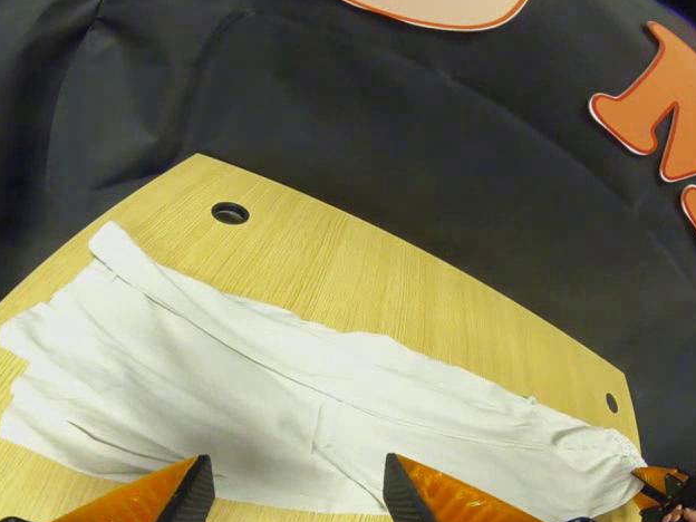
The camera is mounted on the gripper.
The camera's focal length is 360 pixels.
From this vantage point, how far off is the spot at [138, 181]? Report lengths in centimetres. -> Maybe 52.1 cm.
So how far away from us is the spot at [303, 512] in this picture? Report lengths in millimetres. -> Roughly 228 mm.
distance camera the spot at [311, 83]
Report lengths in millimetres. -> Depth: 476 mm.
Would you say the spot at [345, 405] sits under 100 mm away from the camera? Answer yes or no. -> No.
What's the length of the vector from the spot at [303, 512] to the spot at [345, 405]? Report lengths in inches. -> 5.3 in
